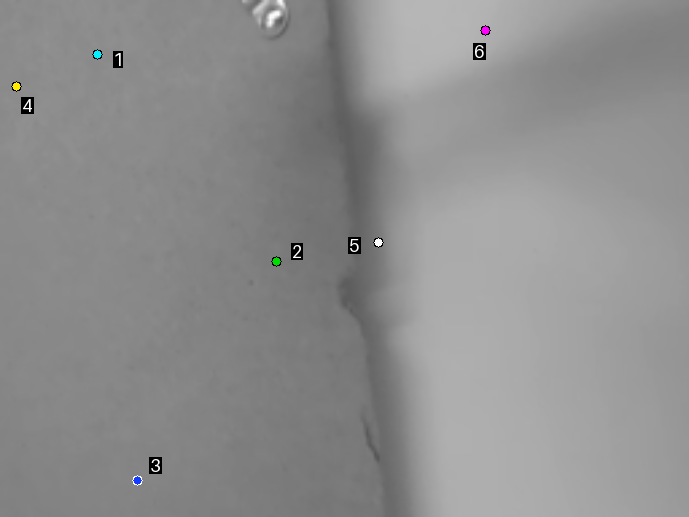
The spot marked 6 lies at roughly 6 inches from the camera.
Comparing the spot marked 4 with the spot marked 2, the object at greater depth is the spot marked 4.
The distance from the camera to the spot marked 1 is 6 inches.
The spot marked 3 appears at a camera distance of 6 inches.
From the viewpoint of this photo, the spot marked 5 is 6 inches away.
